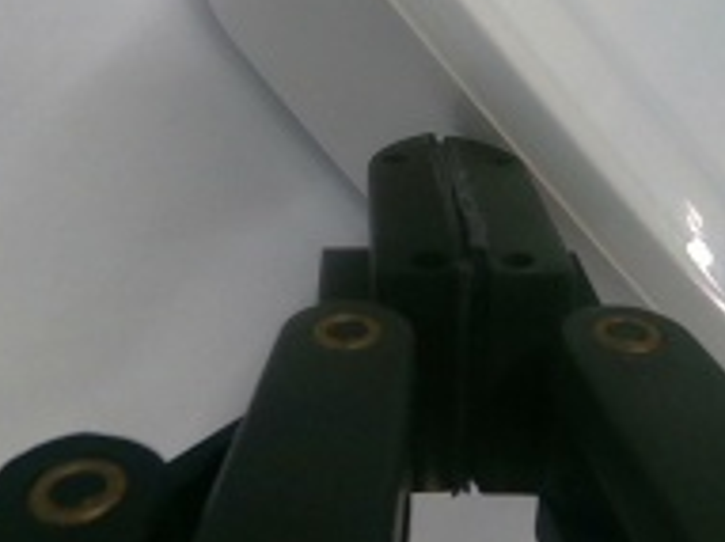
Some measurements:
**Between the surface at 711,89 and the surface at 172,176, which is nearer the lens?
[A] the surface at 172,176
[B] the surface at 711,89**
B

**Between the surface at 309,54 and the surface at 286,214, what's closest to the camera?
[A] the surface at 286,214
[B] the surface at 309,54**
B

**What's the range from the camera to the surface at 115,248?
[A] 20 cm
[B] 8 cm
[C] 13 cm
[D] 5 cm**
C

